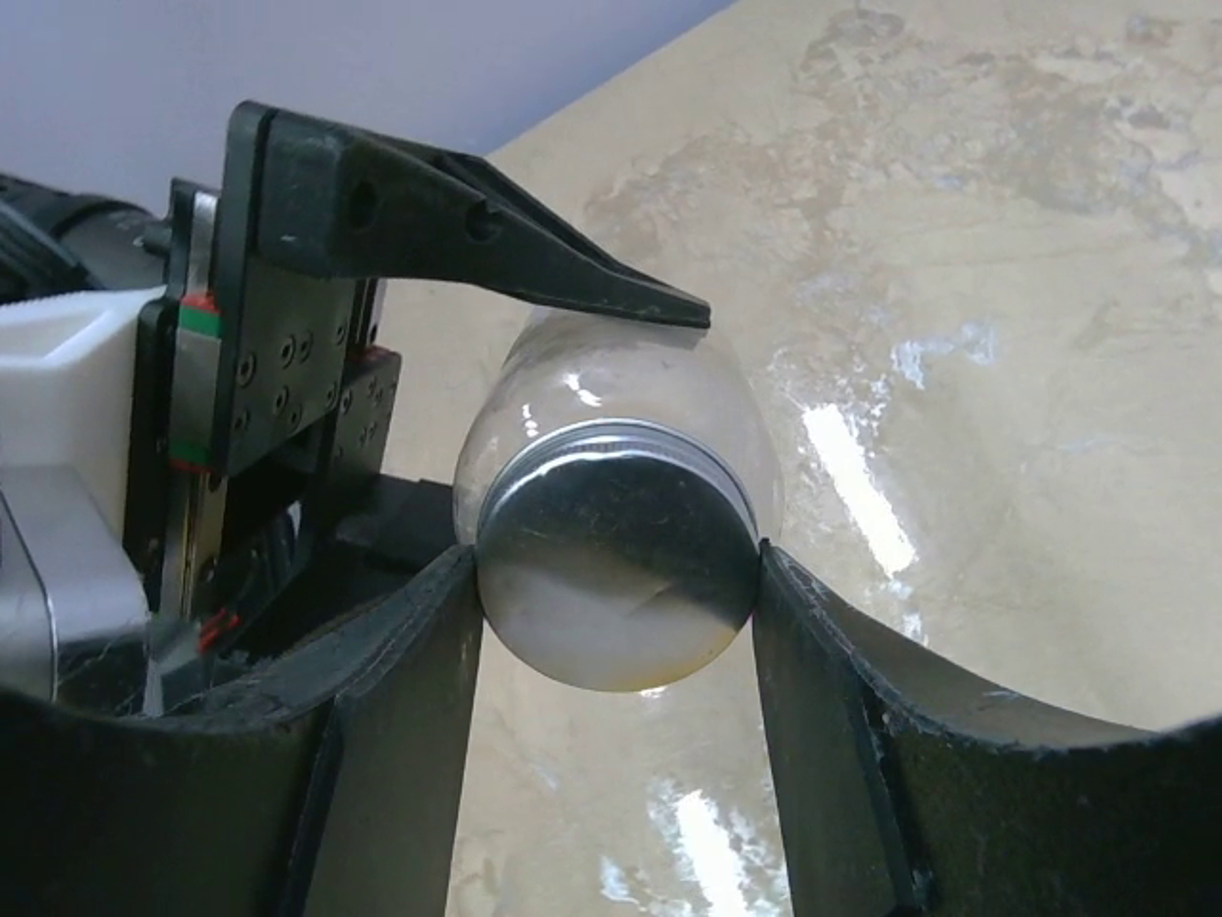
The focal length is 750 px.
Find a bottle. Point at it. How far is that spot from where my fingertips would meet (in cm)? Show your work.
Where the fingertips would meet: pixel (619, 560), depth ≈ 14.9 cm
Bottle: pixel (617, 478), depth ≈ 13.0 cm
Ahead = object depth - fingertip depth = 13.0 - 14.9 = -1.9 cm
Right of the fingertips ≈ 0.0 cm
Down from the fingertips ≈ -1.6 cm
Straight-line distance = sqrt(ahead^2 + right^2 + down^2) = sqrt((-1.9)^2 + 0.0^2 + (-1.6)^2) = 2.5 cm
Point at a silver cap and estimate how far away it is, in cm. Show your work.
Pixel: (617, 543)
Opposite edges: (478, 555), (757, 555)
Size in the image = 757 - 478 = 279 px
Real size ≈ 5.0 cm
Distance = focal length * real size / size in the image = 750 * 5.0 / 279 = 13.4 cm
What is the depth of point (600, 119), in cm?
59.8
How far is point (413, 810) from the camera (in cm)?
9.5
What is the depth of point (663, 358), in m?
0.159
